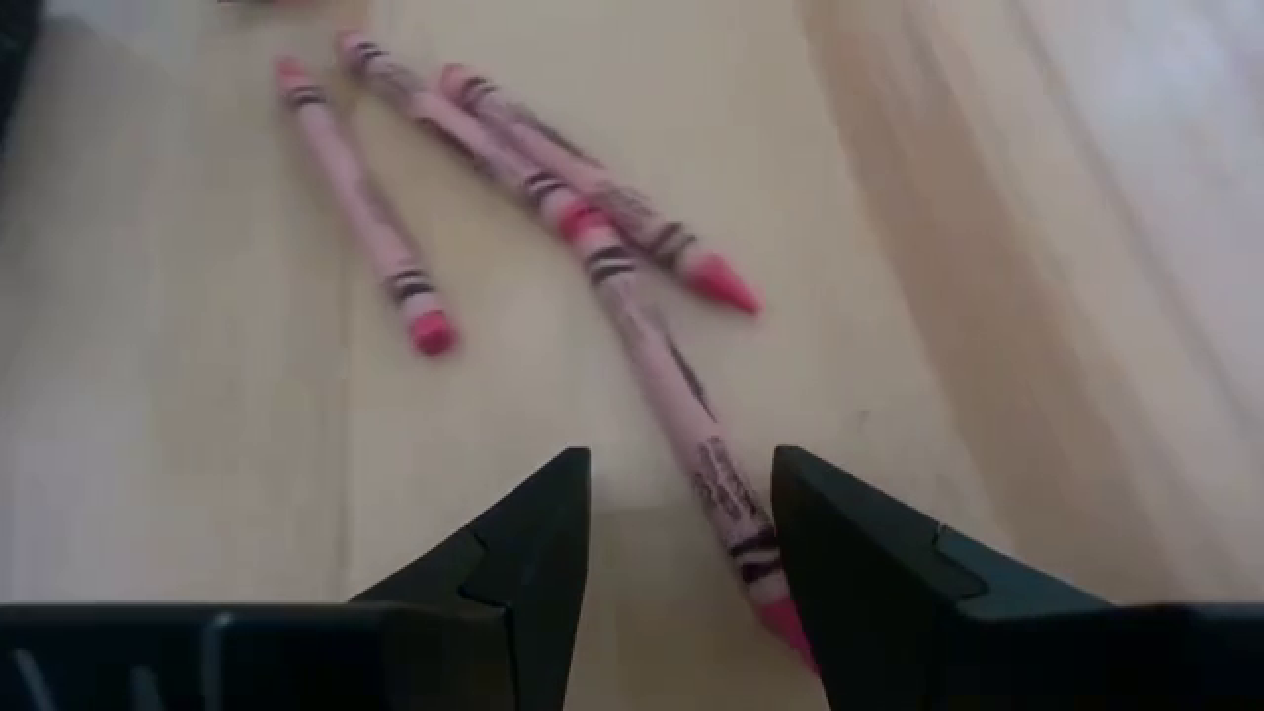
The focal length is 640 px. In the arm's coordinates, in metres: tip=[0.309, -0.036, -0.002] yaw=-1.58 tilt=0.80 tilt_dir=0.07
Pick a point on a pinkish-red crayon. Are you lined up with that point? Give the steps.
Pinkish-red crayon: pixel (741, 544)
Where the gripper would land, going straight down: (688, 471)
Offset right in the picture: about 0.008 m
Offset up in the picture: about -0.012 m
Picture right, in the arm's axes = (cos(yaw), sin(yaw)) = (cos(-1.58), sin(-1.58)) = (-0.009, -1.000)
Picture up, in the arm's axes = (-sin(yaw), cos(yaw)) = (1.000, -0.009)
Move = offset right * picture right + offset up * picture up = 0.008 * (-0.009, -1.000) + (-0.012) * (1.000, -0.009) = (-0.012, -0.008) m
Target = tip + move = (0.309, -0.036) + (-0.012, -0.008) = (0.297, -0.044) m
Distance to move = sqrt((-0.012)^2 + (-0.008)^2) = 0.014 m
Lined up (within 0.02 m)? 0.014 < 0.02, so yes
